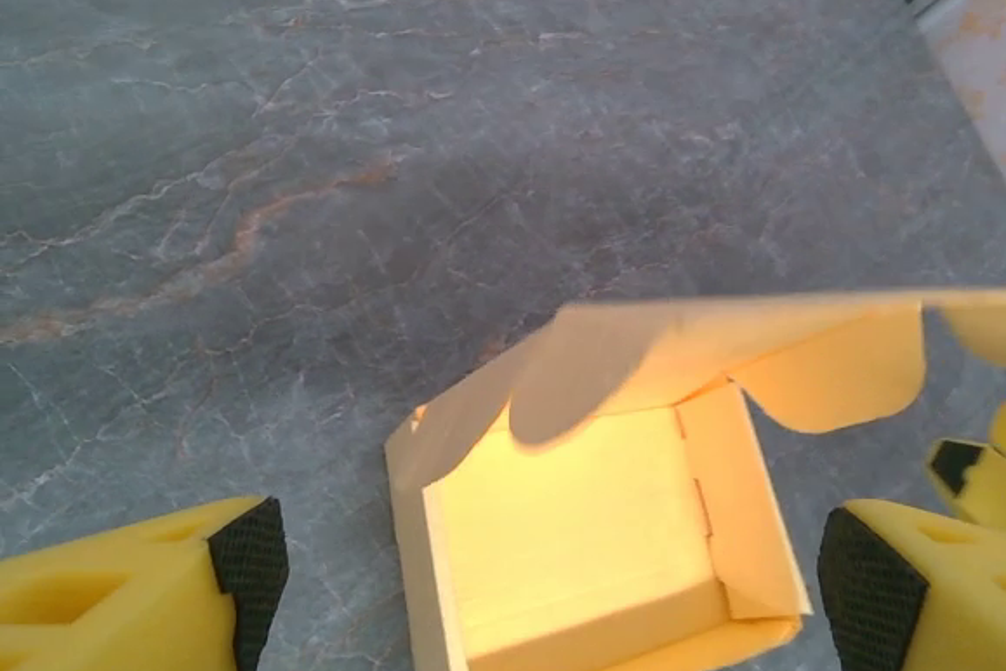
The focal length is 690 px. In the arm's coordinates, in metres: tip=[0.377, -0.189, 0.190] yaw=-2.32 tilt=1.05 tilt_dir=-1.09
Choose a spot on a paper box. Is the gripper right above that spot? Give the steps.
Paper box: at (593, 538)
Spot straight below the gripper: (304, 605)
Gap right in the image ≈ 0.114 m
Gap up in the image ≈ 0.029 m
Image right, in the arm's axes = (cos(yaw), sin(yaw)) = (cos(-2.32), sin(-2.32)) = (-0.681, -0.732)
Image up, in the arm's axes = (-sin(yaw), cos(yaw)) = (0.732, -0.681)
Move = gap right · image right + gap up · image up = 0.114 · (-0.681, -0.732) + 0.029 · (0.732, -0.681) = (-0.056, -0.103) m
Goal = tip + move = (0.377, -0.189) + (-0.056, -0.103) = (0.321, -0.292) m
Distance to move = √((-0.056)² + (-0.103)²) = 0.117 m
Lined up (within 0.02 m)? 0.117 ≥ 0.02, so no
